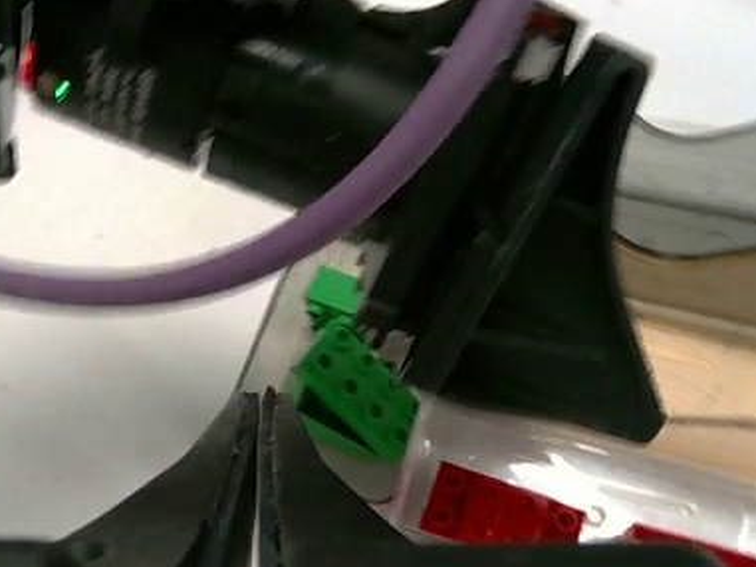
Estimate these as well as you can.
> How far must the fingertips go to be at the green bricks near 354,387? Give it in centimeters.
The gap is 20.3 cm.
